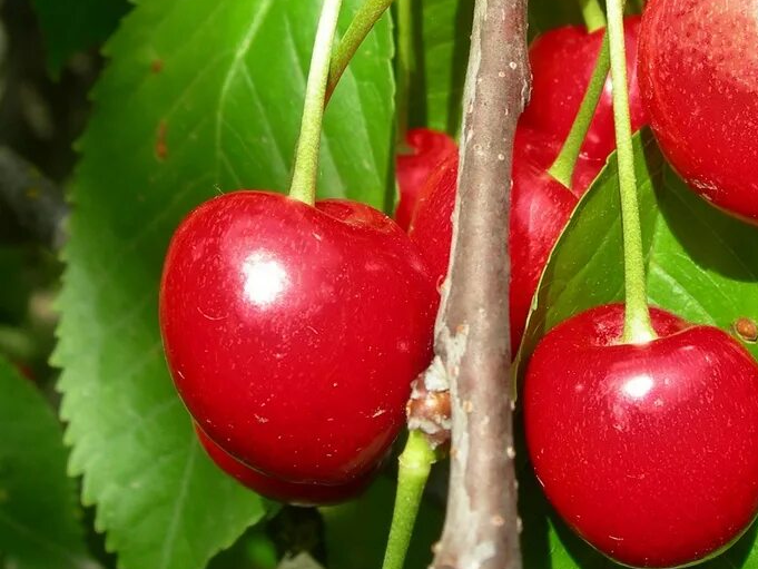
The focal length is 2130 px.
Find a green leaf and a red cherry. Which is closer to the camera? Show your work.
Green leaf: at (192, 151), depth ≈ 22.2 cm
Red cherry: at (294, 332), depth ≈ 16.5 cm
Depths: 16.5 < 22.2
Closer to the camera: red cherry
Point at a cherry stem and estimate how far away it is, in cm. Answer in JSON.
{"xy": [612, 12], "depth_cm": 17.3}
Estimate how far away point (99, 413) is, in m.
0.221
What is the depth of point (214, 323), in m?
0.167
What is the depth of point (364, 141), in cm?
21.1
